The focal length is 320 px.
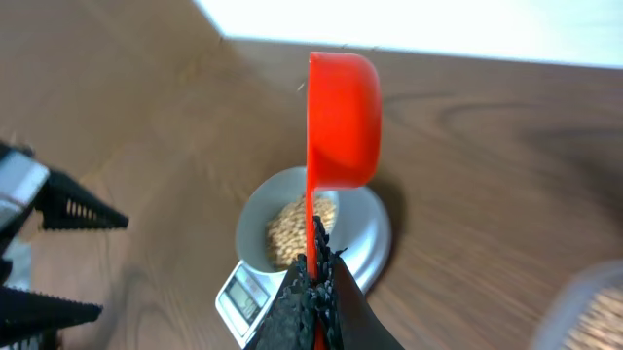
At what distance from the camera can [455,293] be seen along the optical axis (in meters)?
0.280

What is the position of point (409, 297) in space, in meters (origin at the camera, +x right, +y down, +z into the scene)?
(0.095, 0.118, 0.297)

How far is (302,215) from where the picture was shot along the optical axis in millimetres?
344

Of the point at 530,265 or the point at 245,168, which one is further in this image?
the point at 245,168

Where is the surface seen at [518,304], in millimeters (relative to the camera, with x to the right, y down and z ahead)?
(170, 106, 253)

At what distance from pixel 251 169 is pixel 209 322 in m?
0.239

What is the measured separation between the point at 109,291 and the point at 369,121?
2.030ft

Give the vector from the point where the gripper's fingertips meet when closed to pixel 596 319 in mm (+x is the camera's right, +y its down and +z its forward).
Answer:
(169, 51, 90)

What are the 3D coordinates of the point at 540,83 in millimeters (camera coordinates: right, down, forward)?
(261, -101, 351)

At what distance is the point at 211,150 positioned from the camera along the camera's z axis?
63.4cm

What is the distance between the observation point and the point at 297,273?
0.090 meters

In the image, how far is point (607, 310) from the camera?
0.604ft

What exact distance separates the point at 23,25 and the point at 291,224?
2.730ft

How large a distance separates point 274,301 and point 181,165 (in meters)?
0.642

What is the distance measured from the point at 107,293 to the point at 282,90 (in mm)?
483

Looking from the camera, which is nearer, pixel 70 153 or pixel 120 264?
pixel 120 264

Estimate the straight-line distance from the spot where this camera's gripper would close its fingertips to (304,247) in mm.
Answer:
236

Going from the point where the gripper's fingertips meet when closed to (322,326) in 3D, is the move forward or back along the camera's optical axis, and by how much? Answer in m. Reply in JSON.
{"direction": "back", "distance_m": 0.030}

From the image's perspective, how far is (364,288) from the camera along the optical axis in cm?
30.7

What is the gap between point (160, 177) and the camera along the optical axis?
26.83 inches

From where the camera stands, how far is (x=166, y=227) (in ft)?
1.853

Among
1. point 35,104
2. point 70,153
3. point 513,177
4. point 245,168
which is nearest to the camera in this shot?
point 513,177

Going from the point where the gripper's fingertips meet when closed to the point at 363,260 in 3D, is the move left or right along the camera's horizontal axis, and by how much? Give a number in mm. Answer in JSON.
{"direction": "right", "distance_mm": 53}

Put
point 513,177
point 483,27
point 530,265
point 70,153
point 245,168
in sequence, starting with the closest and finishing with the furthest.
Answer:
point 530,265 < point 513,177 < point 483,27 < point 245,168 < point 70,153

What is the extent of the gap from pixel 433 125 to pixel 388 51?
19.4 centimetres

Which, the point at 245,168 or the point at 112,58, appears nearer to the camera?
the point at 245,168

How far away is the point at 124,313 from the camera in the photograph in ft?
1.619
